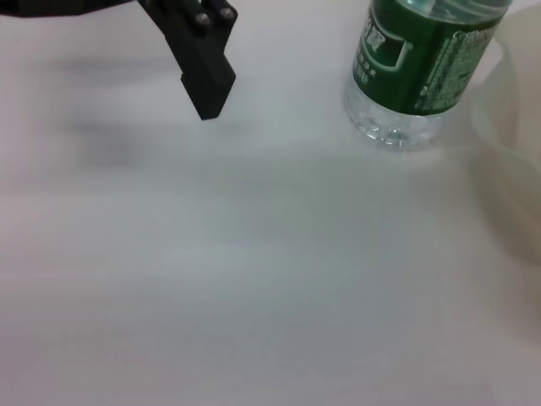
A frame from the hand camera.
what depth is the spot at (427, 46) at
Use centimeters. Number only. 22.6
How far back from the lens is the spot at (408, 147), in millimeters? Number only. 287
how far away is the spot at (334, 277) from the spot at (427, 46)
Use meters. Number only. 0.110
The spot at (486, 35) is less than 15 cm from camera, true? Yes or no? No
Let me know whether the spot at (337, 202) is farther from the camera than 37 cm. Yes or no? No
